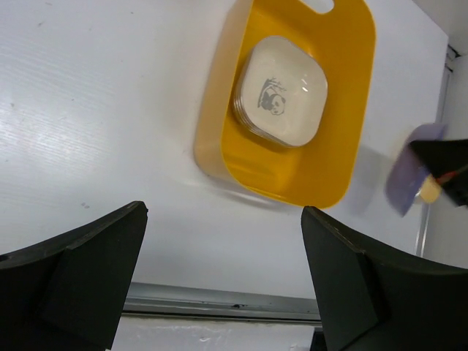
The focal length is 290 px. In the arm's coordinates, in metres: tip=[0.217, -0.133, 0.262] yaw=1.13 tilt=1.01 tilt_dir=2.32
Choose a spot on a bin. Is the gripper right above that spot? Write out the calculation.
Bin: pixel (344, 146)
Where the gripper would land: (129, 194)
Gap right in the picture ≈ 0.277 m
Gap up in the picture ≈ 0.070 m
Picture right, in the arm's axes = (cos(yaw), sin(yaw)) = (cos(1.13), sin(1.13)) = (0.427, 0.904)
Picture up, in the arm's axes = (-sin(yaw), cos(yaw)) = (-0.904, 0.427)
Move = gap right × picture right + gap up × picture up = 0.277 × (0.427, 0.904) + 0.070 × (-0.904, 0.427) = (0.055, 0.280) m
New position = tip + move = (0.217, -0.133) + (0.055, 0.280) = (0.272, 0.147) m
Distance to move = √(0.055² + 0.280²) = 0.285 m
Lined up (within 0.02 m)? 0.285 ≥ 0.02, so no
